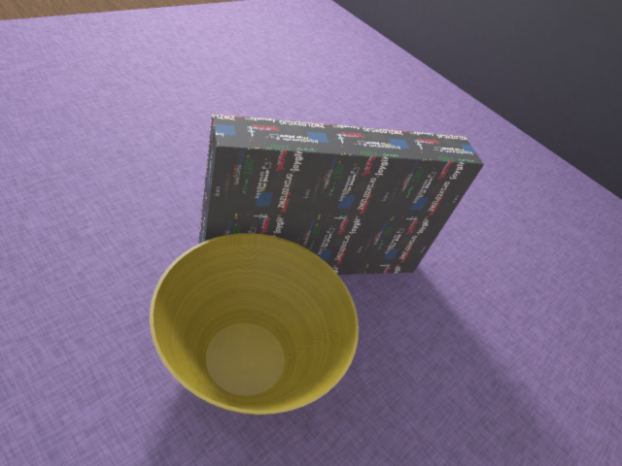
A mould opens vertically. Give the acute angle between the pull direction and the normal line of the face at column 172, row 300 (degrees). Approx. 63°.
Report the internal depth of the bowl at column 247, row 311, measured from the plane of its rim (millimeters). Approx. 80 millimetres.
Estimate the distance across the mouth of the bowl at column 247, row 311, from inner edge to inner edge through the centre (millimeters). Approx. 164 millimetres.
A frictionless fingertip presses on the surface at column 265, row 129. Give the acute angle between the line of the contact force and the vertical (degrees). Approx. 0°.
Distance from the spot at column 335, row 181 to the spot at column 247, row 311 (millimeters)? Approx. 155 millimetres.
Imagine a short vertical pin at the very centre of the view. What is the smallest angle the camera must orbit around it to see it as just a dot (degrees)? Approx. 45°.
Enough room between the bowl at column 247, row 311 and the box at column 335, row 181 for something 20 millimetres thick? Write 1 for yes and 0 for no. 0
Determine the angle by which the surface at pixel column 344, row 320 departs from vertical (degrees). Approx. 23°.
